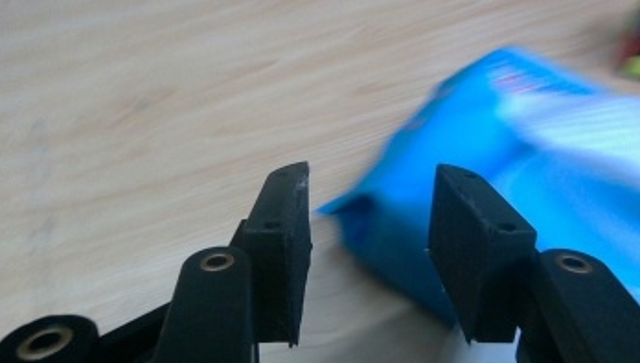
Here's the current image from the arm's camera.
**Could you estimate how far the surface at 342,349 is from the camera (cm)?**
Approx. 16.6 centimetres

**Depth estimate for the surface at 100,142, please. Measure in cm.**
Approx. 24.3 centimetres

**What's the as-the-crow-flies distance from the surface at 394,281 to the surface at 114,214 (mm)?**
Approx. 147 millimetres

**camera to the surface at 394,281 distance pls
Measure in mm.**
Approx. 174 millimetres

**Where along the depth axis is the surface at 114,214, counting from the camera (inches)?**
Approx. 8.3 inches

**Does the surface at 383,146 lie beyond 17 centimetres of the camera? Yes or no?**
Yes

